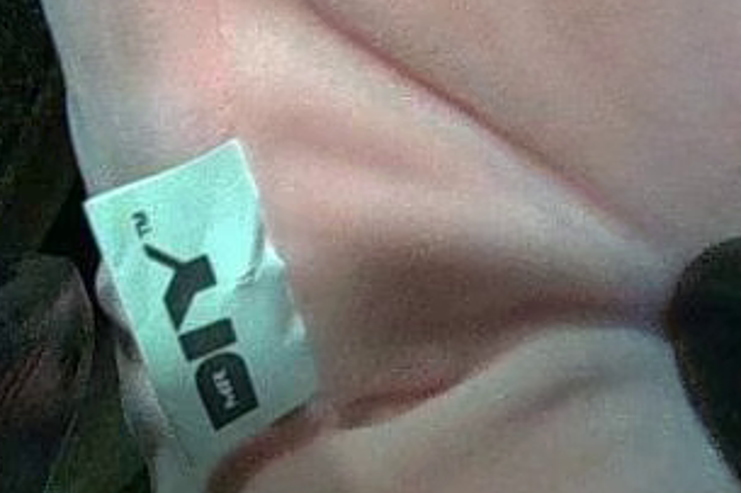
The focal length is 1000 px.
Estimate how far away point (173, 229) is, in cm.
9.6
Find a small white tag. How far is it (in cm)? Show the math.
Pixel: (198, 270)
Endpoints: (161, 173), (261, 429)
Size in the image = √((261 - 161)² + (429 - 173)²) = 275 px
Actual size ≈ 2.8 cm
Depth = focal length × actual size / size in the image = 1000 × 2.8 / 275 = 10.2 cm
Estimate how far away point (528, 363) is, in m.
0.10
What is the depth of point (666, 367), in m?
0.10
